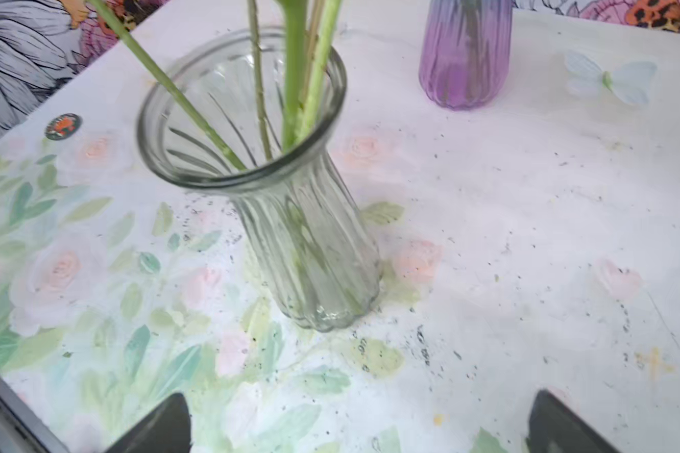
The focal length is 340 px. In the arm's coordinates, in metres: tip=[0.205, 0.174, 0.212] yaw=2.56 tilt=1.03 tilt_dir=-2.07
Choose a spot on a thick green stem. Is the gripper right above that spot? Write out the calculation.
Thick green stem: at (332, 9)
Where the gripper would land: (392, 432)
Offset right in the image ≈ -0.006 m
Offset up in the image ≈ 0.143 m
Image right, in the arm's axes = (cos(yaw), sin(yaw)) = (cos(2.56), sin(2.56)) = (-0.836, 0.549)
Image up, in the arm's axes = (-sin(yaw), cos(yaw)) = (-0.549, -0.836)
Move = offset right × image right + offset up × image up = -0.006 × (-0.836, 0.549) + 0.143 × (-0.549, -0.836) = (-0.073, -0.123) m
Goal = tip + move = (0.205, 0.174) + (-0.073, -0.123) = (0.132, 0.051) m
Length of the move = √((-0.073)² + (-0.123)²) = 0.143 m
Lined up (within 0.02 m)? 0.143 ≥ 0.02, so no
